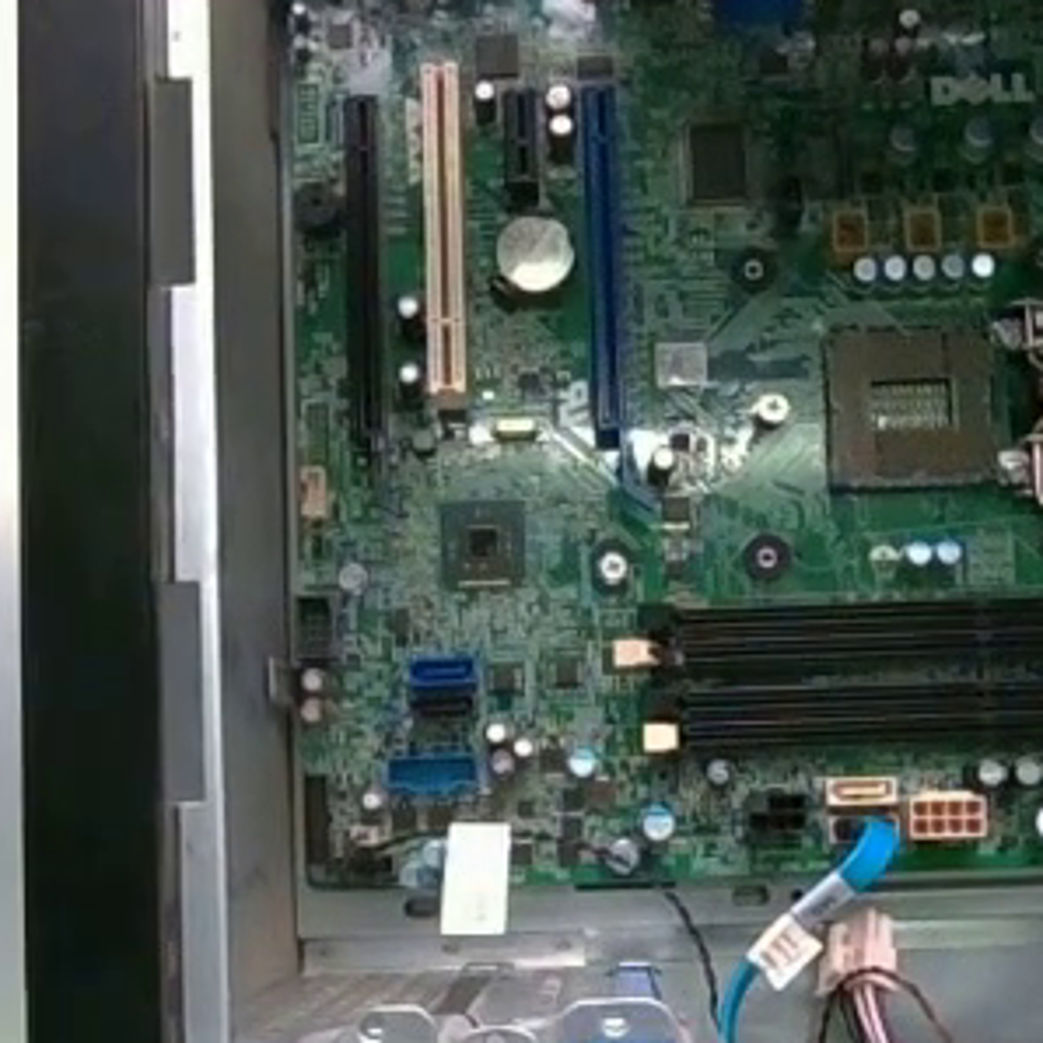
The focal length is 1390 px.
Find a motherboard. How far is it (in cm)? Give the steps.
Position in the image: (691, 579)
Edge pixels: (762, 34), (788, 870)
Span in pixels = √((788 − 762)² + (870 − 34)²) = 836 px
True span ≈ 21.6 cm
Distance from the camera = focal length × true span ÷ span in pixels = 1390 × 21.6 ÷ 836 = 35.9 cm
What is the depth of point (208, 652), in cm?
20.0
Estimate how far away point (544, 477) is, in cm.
35.2
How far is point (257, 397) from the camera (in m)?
0.329
